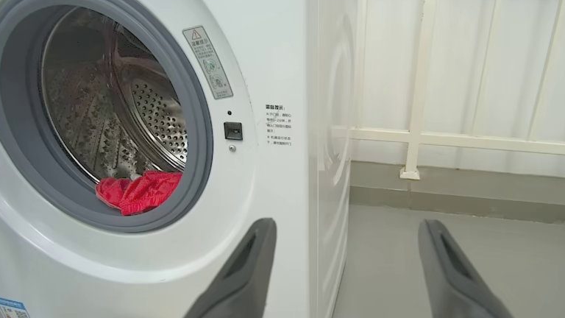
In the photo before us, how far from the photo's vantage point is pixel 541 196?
1.16 metres

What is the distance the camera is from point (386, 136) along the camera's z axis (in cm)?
141.0

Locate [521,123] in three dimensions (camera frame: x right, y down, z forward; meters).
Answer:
(0.904, -0.143, 1.266)

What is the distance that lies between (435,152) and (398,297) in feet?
2.66

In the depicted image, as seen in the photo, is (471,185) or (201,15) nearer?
(201,15)

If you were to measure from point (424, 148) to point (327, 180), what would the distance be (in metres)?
1.05

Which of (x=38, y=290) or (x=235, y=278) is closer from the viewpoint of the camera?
(x=235, y=278)

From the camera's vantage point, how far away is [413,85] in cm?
135.8

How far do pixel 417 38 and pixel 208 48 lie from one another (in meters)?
1.08

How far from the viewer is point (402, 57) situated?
134.7cm

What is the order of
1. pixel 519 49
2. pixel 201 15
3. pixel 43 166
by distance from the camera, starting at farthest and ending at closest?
pixel 519 49
pixel 43 166
pixel 201 15

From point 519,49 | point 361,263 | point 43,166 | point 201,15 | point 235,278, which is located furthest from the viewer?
point 519,49

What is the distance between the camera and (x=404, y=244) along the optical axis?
3.511 feet

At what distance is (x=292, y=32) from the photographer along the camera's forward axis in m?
0.40

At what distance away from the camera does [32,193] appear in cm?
61.6

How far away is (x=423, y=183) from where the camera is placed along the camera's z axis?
1325 millimetres

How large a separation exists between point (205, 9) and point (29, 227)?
0.48 metres

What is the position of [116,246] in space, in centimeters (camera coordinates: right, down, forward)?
(-26.4, 14.1, 60.4)

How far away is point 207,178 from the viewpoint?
1.700ft

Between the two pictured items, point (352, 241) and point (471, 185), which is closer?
point (352, 241)

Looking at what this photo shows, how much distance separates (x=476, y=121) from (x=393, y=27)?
1.527 ft

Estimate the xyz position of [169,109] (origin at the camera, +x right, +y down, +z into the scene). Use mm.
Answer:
(-269, -117, 932)

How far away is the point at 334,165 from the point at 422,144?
86.4cm
